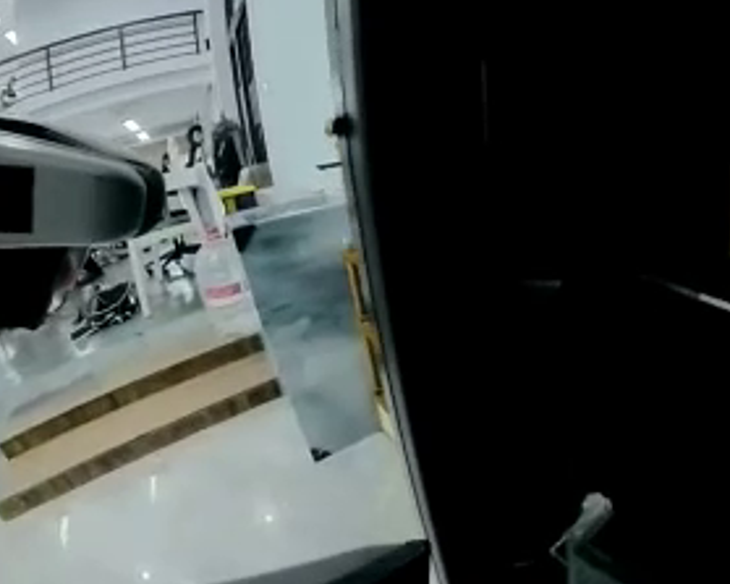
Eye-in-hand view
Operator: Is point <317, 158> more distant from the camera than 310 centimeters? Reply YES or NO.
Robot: NO
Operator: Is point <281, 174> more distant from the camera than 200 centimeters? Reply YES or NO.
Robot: YES
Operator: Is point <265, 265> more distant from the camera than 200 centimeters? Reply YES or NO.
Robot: NO
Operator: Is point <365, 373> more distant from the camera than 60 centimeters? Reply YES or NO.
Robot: YES
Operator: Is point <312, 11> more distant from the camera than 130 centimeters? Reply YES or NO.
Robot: YES
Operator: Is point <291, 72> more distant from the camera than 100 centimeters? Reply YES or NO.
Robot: YES
